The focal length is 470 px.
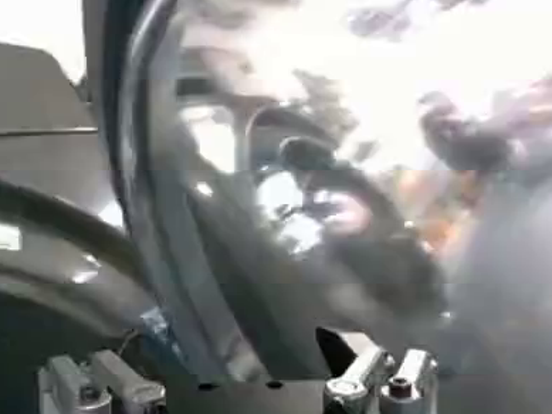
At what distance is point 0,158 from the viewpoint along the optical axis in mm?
386

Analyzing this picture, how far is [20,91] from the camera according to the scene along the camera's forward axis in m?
0.45

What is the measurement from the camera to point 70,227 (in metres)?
0.40

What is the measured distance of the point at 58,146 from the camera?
44.8cm

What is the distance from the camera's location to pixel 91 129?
50.2 centimetres
